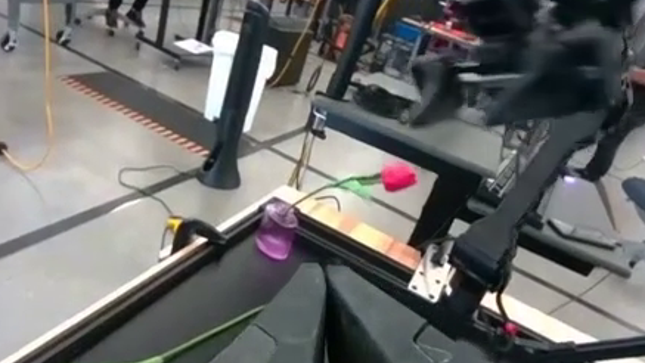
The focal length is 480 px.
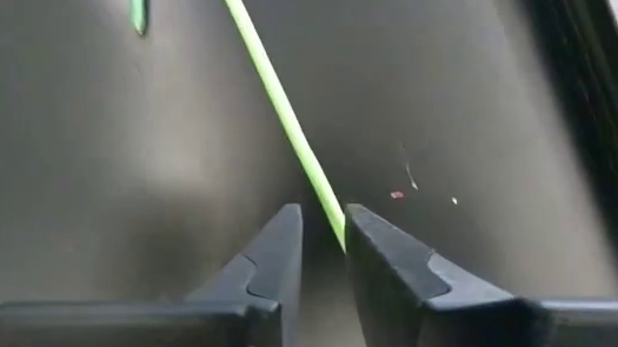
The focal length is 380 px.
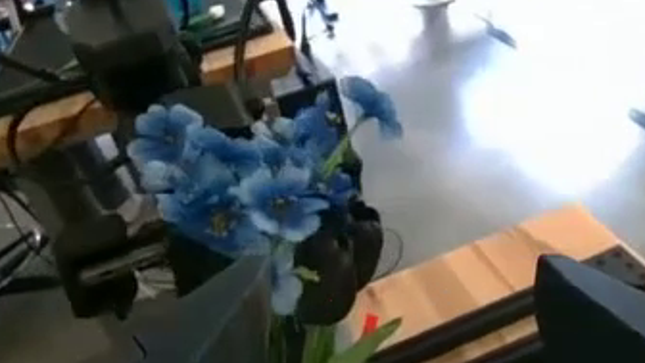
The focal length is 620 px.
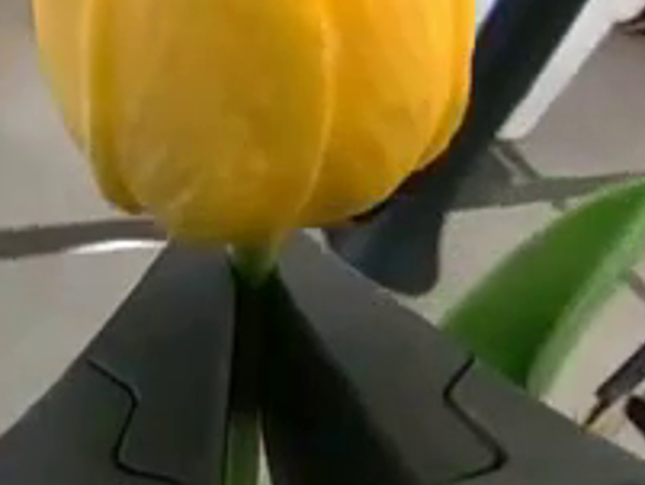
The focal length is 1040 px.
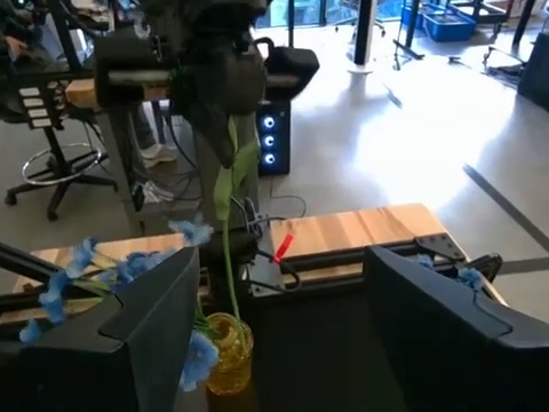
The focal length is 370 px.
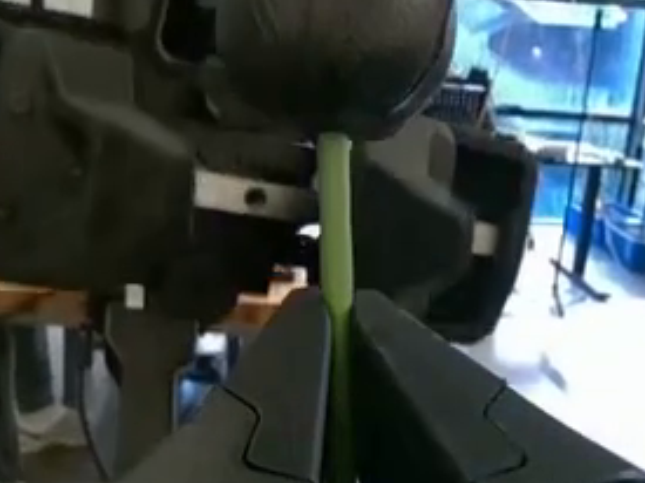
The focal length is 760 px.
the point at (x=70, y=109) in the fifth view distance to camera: 1467 millimetres.
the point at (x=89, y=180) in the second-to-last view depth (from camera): 2082 millimetres.
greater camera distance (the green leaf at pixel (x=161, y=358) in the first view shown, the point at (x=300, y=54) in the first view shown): The point at (x=300, y=54) in the first view shown.
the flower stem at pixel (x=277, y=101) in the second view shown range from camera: 117 millimetres.
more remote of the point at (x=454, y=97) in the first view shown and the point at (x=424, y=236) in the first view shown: The point at (x=424, y=236) in the first view shown.
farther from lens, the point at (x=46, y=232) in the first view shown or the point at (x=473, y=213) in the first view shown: The point at (x=46, y=232) in the first view shown.
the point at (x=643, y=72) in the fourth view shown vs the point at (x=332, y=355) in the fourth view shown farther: The point at (x=643, y=72) in the fourth view shown.
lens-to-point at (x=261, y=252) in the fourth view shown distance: 94 millimetres.
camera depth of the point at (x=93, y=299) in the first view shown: 1652 millimetres.
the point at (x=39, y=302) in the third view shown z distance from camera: 2193 millimetres.
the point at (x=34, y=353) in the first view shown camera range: 464 millimetres.
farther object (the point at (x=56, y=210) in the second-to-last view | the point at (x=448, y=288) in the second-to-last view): The point at (x=56, y=210) in the second-to-last view.
